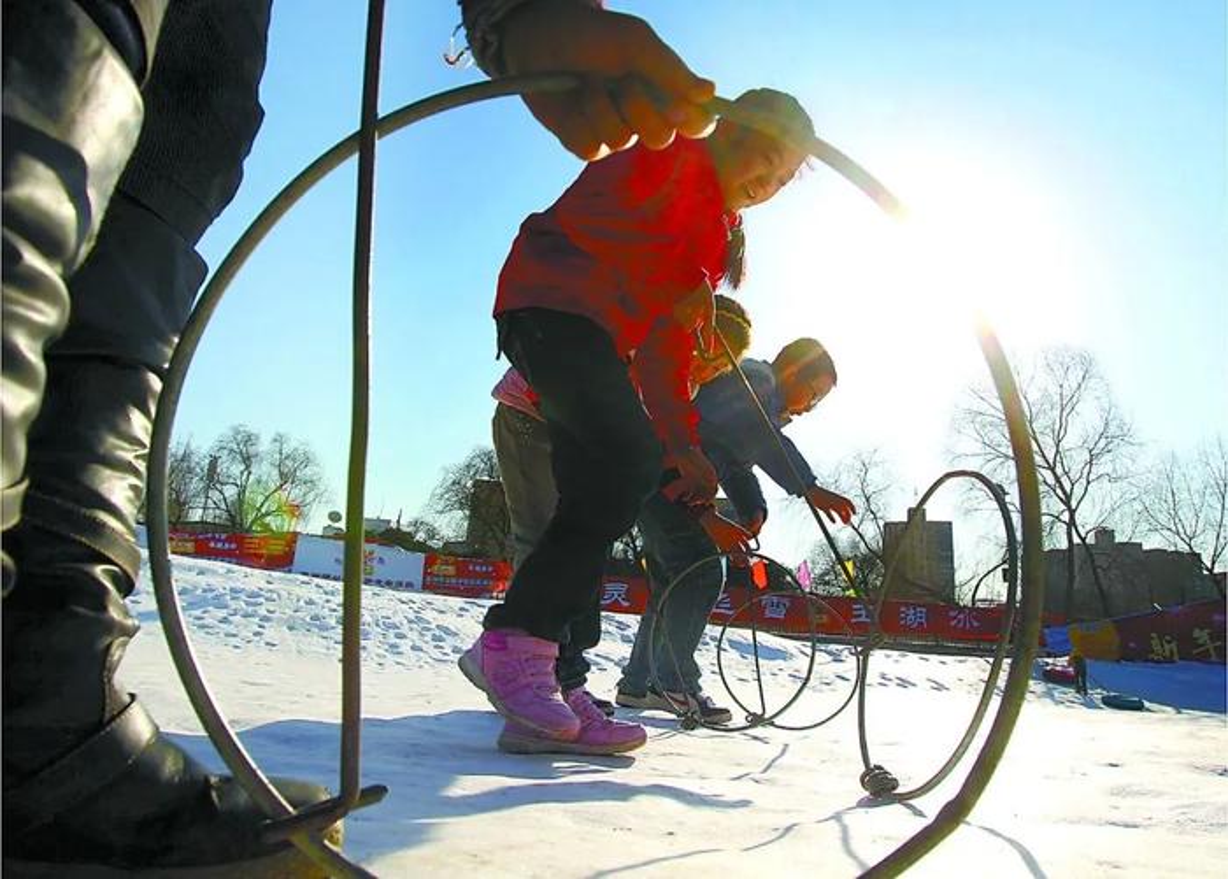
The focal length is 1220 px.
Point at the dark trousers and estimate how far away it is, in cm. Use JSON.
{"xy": [578, 464], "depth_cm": 206.8}
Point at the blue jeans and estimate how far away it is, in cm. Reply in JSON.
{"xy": [681, 602], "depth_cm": 321.1}
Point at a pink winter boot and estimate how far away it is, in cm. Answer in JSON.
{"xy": [588, 736], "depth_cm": 204.3}
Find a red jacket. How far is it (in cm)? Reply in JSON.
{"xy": [632, 264], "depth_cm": 209.8}
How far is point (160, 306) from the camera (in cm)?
125.3
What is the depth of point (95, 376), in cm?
120.1
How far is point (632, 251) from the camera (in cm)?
209.8
